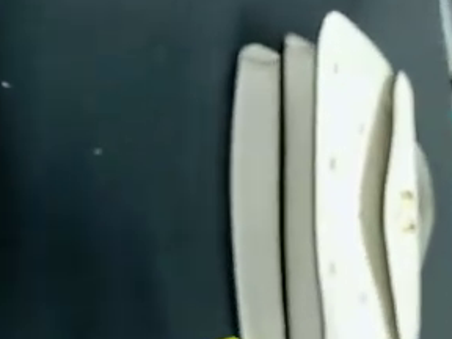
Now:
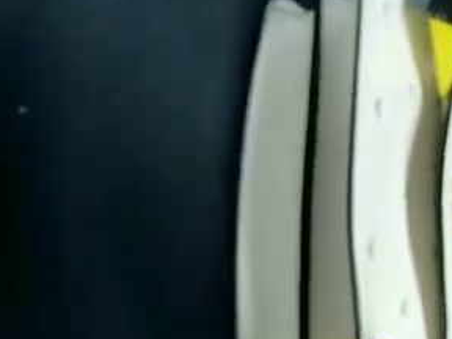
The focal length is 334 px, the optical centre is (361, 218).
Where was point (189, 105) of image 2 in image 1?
[206, 150]
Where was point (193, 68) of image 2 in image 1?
[210, 120]
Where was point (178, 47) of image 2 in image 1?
[199, 104]
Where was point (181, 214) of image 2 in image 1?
[200, 229]
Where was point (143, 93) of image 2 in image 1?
[175, 141]
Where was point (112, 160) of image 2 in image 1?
[154, 191]
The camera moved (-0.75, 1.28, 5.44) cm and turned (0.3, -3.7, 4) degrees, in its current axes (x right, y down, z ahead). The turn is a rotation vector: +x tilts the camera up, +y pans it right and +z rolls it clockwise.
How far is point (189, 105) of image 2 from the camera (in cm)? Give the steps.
Match in image 1: (206, 150)
Lens distortion: too large to triangulate
Estimated depth ~ 10.7 cm
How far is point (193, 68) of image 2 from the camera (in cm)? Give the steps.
Match in image 1: (210, 120)
Lens distortion: too large to triangulate
Estimated depth ~ 10.7 cm
